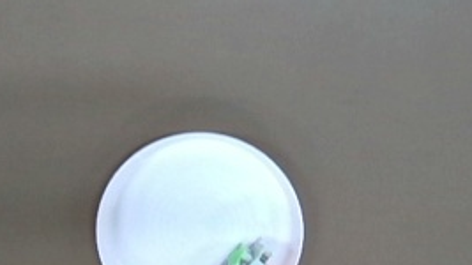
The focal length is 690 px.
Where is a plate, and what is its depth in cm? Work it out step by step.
Position in the image: (191, 196)
Edges: (96, 231), (303, 231)
Span in the image = 303 − 96 = 207 px
Physical span ≈ 18.5 cm
Depth = focal length × physical span / span in the image = 690 × 18.5 / 207 = 61.7 cm
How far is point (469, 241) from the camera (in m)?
0.63
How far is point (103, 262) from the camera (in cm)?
61.3
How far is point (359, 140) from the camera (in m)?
0.61
